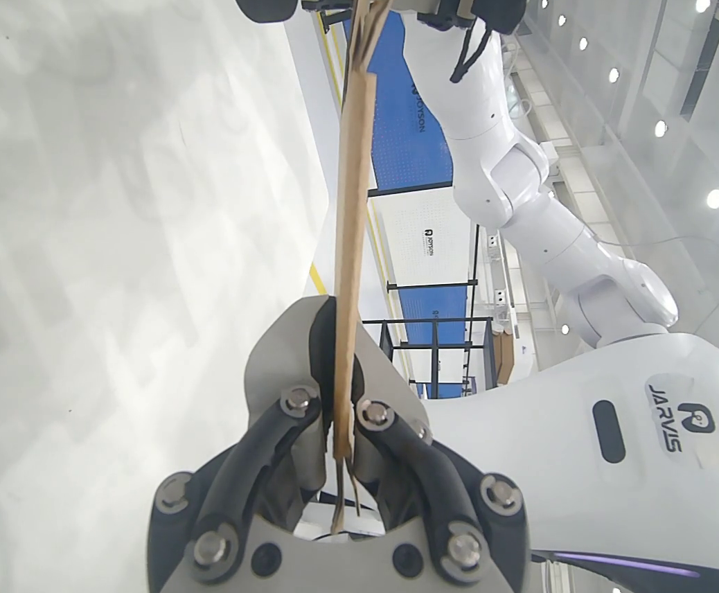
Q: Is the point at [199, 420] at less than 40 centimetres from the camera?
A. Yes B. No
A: A
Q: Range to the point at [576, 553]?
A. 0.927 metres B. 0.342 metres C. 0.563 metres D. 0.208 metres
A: B
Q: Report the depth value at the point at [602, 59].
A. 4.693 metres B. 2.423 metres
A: A
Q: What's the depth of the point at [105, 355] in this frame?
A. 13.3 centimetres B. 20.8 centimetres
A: B
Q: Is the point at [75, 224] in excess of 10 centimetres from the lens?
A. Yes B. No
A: A
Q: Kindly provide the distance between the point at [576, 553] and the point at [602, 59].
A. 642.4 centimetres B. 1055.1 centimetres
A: A
